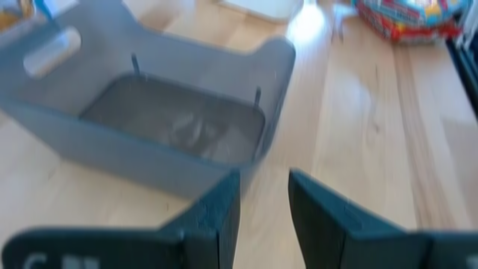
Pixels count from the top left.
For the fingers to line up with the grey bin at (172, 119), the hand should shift 3.2 inches to the left.
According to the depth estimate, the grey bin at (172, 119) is 9.7 inches from the camera.
